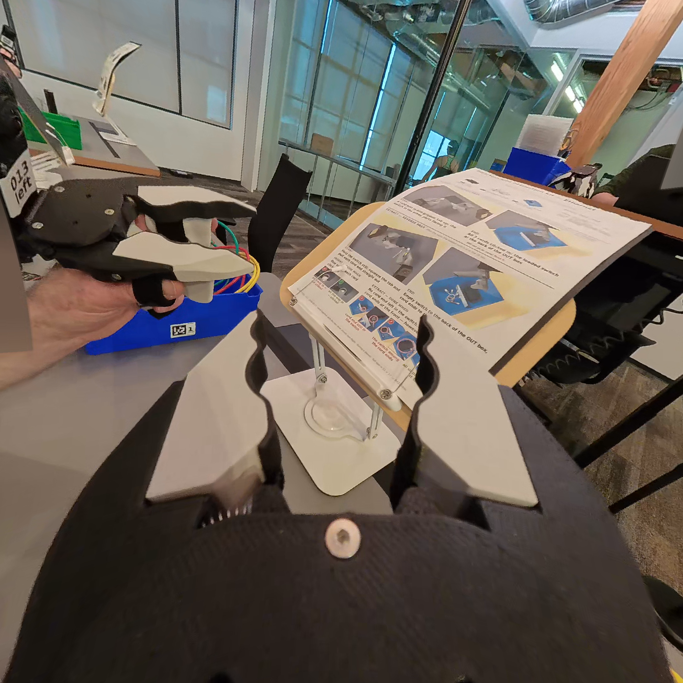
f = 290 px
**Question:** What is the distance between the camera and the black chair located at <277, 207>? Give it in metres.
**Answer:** About 1.27 meters

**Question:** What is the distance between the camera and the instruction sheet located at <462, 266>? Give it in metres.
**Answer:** About 0.36 meters

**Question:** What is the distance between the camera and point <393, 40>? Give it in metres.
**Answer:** About 4.97 meters

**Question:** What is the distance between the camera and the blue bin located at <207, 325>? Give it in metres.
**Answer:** About 0.54 meters

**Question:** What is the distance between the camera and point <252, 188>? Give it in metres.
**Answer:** About 4.86 meters

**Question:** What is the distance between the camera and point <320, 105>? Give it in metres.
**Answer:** About 4.94 meters

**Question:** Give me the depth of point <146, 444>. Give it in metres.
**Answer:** About 0.07 meters

